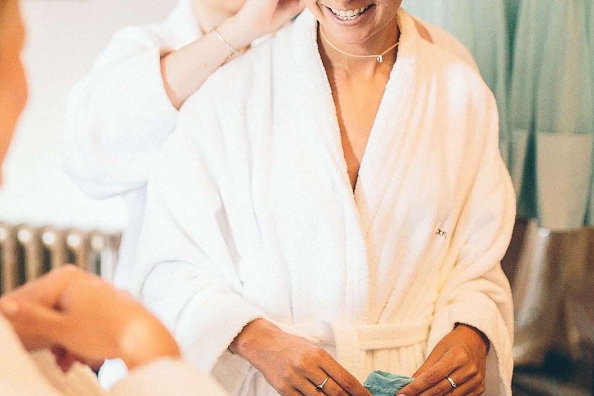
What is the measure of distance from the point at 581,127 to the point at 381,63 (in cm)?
83

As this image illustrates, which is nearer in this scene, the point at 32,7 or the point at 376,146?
the point at 376,146

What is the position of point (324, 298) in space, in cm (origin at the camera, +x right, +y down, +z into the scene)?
(4, 16, 123)

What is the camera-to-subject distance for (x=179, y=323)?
1181 mm

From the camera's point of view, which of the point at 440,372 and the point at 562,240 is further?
the point at 562,240

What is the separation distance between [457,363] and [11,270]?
1.94 m

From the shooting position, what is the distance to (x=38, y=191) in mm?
2685

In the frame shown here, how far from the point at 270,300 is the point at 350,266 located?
14 cm

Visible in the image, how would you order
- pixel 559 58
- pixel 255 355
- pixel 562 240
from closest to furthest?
1. pixel 255 355
2. pixel 559 58
3. pixel 562 240

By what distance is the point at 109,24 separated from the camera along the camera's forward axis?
97.8 inches

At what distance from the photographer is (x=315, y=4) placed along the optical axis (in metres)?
1.22

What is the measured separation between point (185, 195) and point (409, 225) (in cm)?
37

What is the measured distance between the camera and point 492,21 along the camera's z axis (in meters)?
1.86

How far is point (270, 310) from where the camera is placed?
4.05 ft

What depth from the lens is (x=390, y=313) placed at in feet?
4.14

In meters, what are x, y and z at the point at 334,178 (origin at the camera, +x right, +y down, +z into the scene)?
(0.06, -0.03, 1.23)

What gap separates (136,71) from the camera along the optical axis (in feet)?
4.61

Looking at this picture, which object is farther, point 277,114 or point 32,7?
point 32,7

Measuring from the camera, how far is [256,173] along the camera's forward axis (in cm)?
124

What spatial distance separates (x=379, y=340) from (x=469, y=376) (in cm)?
14

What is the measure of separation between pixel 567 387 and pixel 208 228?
183 centimetres

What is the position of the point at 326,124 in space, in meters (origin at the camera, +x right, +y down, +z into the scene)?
(0.05, -0.12, 1.25)

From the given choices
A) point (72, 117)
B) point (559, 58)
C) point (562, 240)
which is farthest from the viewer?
point (562, 240)
